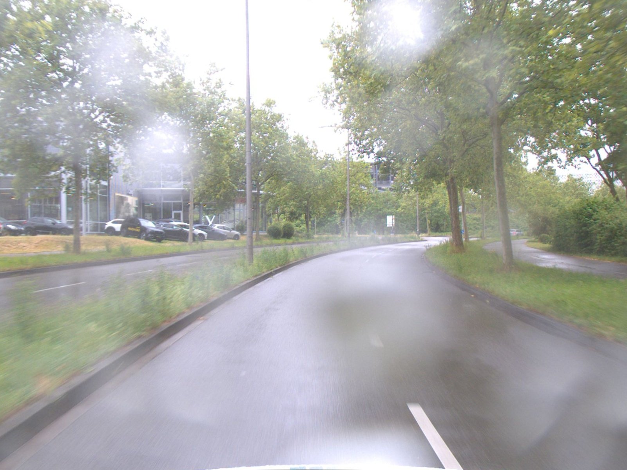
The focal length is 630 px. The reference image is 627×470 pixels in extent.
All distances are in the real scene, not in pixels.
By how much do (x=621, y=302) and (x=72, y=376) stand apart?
9.31m

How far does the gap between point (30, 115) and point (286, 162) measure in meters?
30.0

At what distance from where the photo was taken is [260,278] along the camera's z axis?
1886cm

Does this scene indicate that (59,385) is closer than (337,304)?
Yes

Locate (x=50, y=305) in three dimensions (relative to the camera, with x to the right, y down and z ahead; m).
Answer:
(-2.97, 0.76, 7.12)

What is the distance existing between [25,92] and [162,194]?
152ft

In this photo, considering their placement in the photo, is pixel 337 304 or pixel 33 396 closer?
pixel 33 396

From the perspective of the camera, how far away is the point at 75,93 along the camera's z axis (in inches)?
1034

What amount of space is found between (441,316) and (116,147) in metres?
26.7

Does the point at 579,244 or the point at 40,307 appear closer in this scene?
the point at 40,307

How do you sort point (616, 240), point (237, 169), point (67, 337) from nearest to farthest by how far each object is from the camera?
point (67, 337) < point (616, 240) < point (237, 169)

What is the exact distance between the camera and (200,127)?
152 ft

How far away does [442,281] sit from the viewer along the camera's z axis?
2021 cm

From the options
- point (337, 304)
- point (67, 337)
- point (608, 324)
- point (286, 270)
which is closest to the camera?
point (67, 337)

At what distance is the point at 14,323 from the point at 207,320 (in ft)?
12.6

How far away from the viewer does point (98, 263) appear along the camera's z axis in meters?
26.6

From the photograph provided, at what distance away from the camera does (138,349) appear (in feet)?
24.3

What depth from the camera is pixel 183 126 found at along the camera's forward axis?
42.0 meters

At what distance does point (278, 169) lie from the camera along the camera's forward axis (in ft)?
180

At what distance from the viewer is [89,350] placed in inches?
260

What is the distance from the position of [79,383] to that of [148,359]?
1.84m

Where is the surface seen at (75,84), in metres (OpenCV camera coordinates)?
(-10.44, -6.28, 27.54)

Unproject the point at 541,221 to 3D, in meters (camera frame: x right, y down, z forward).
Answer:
(23.33, -1.28, 64.99)
